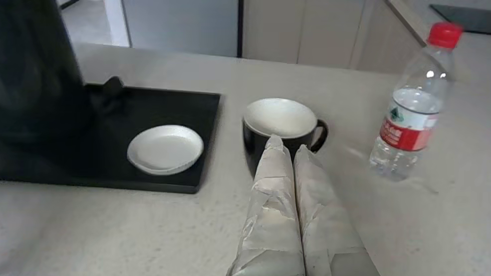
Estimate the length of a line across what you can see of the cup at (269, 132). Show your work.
Real size ≈ 9.2 cm
Opposite edges: (243, 142), (314, 115)
Size in the image = √((314 - 243)² + (142 - 115)²) = 76 px
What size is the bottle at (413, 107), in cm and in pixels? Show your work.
Real size ≈ 19.7 cm
Opposite edges: (385, 177), (449, 23)
Size in the image = √((449 - 385)² + (177 - 23)²) = 167 px
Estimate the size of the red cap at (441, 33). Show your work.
Real size ≈ 2.9 cm
Opposite edges: (430, 30), (458, 38)
Size in the image = √((458 - 430)² + (38 - 30)²) = 29 px
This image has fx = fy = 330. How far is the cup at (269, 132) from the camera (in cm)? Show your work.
Distance = focal length × real size / size in the image = 330 × 9.2 / 76 = 39.9 cm
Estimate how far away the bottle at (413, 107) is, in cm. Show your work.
Distance = focal length × real size / size in the image = 330 × 19.7 / 167 = 38.9 cm
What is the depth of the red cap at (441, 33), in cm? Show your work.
Distance = focal length × real size / size in the image = 330 × 2.9 / 29 = 33.0 cm
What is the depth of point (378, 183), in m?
0.45
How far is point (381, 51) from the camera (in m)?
1.41
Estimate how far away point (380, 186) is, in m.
0.45
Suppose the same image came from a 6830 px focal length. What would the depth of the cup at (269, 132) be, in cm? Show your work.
Distance = focal length × real size / size in the image = 6830 × 9.2 / 76 = 826.8 cm
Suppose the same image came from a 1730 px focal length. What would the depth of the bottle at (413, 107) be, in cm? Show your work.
Distance = focal length × real size / size in the image = 1730 × 19.7 / 167 = 204.1 cm
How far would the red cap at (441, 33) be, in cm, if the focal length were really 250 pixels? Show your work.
Distance = focal length × real size / size in the image = 250 × 2.9 / 29 = 25.0 cm
